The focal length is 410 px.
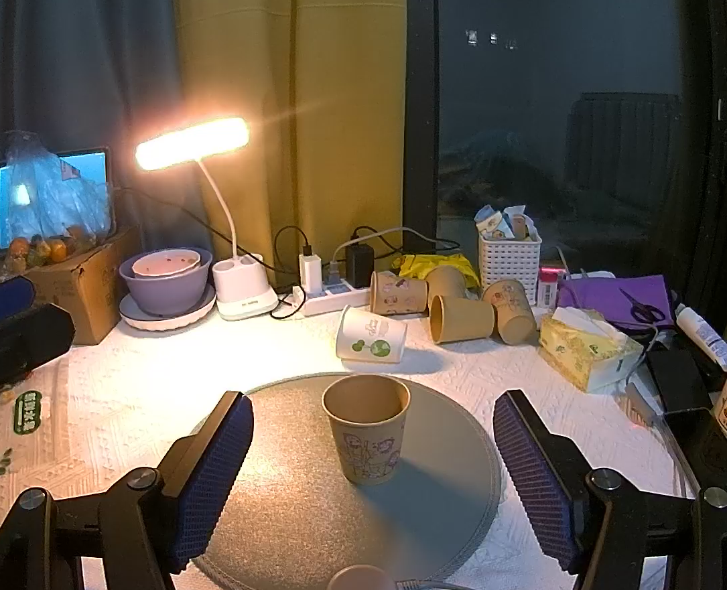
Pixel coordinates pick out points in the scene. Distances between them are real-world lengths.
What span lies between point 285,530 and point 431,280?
0.456 m

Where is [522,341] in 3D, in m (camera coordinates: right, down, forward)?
(0.228, 0.067, 0.562)

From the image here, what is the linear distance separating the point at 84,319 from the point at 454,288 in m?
0.588

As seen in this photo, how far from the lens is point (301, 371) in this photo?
0.534 m

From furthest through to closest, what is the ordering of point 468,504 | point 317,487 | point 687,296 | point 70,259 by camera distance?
point 687,296
point 70,259
point 317,487
point 468,504

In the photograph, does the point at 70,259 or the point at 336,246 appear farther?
the point at 336,246

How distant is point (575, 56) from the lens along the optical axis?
719mm

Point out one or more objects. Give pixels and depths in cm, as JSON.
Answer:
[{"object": "white cup", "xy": [372, 335], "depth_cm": 52.0}, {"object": "lit desk lamp", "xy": [191, 142], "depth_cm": 48.6}, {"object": "mat", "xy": [446, 491], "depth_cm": 33.7}]

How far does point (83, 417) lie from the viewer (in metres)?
0.410

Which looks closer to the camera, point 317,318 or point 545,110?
point 317,318

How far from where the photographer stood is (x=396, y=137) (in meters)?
0.641

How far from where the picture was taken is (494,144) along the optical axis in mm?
760

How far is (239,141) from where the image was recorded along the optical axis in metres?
0.511

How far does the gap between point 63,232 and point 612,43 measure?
1215 mm

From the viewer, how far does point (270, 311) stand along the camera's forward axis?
69.2cm

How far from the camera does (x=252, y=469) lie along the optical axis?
366 mm

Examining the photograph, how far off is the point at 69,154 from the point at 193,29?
1.105ft

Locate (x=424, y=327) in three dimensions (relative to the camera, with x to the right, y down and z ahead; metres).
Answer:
(0.093, 0.051, 0.629)
